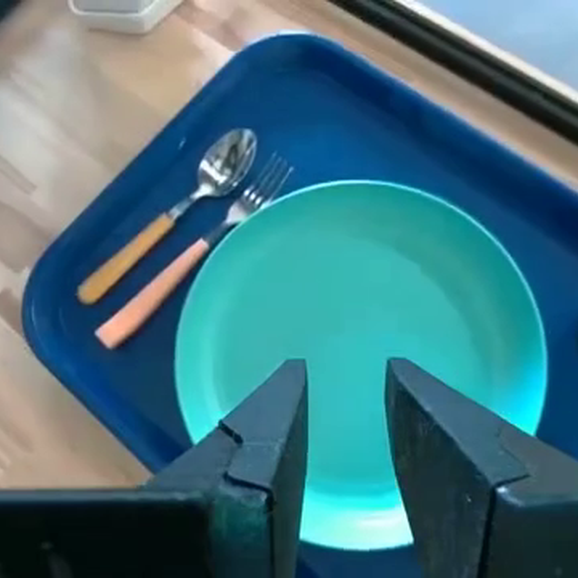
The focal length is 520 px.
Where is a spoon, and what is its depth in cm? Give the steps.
Pixel: (225, 162)
Opposite edges: (98, 299), (254, 134)
Apparent size = √((254 - 98)² + (299 - 134)²) = 227 px
True size ≈ 18.8 cm
Depth = focal length · true size / apparent size = 520 · 18.8 / 227 = 43.1 cm
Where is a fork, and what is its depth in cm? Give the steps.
Pixel: (154, 294)
Opposite edges: (103, 344), (286, 164)
Apparent size = √((286 - 103)² + (344 - 164)²) = 257 px
True size ≈ 20.7 cm
Depth = focal length · true size / apparent size = 520 · 20.7 / 257 = 41.9 cm
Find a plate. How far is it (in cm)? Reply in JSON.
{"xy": [362, 278], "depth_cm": 40.0}
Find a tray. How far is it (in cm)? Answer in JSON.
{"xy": [333, 113], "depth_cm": 44.9}
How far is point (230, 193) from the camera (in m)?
0.436
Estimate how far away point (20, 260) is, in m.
0.445
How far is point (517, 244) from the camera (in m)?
0.404
